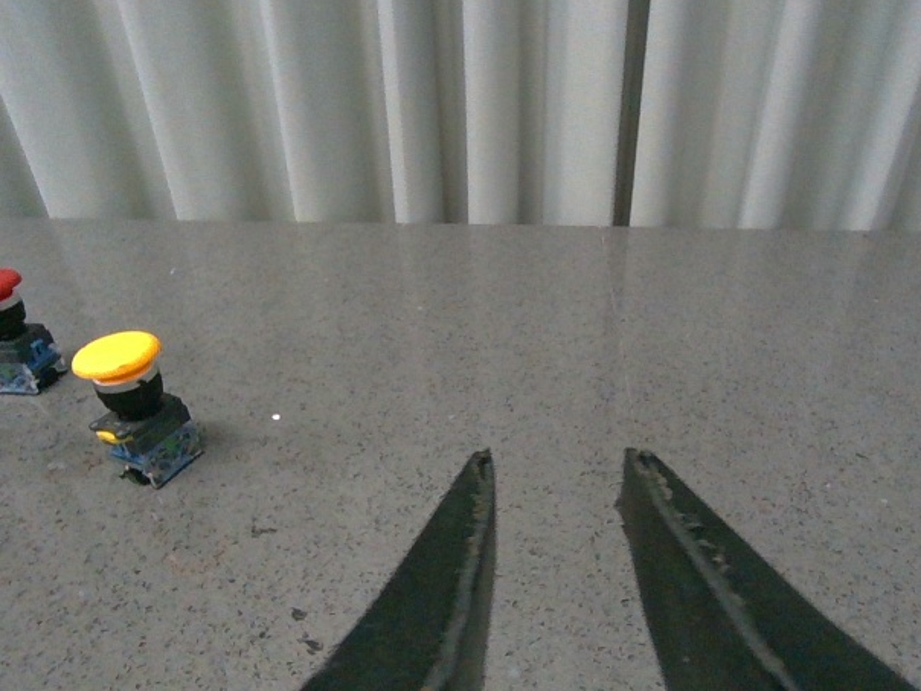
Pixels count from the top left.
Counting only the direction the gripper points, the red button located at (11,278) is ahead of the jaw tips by 265 millimeters.
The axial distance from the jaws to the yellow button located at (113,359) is 170 millimeters.
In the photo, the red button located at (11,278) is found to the left of the gripper.
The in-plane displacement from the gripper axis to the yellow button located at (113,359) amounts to 190 millimeters left and 88 millimeters down.
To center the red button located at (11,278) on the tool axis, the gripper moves 307 millimeters left and 89 millimeters down.
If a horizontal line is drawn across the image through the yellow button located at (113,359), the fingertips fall below it.
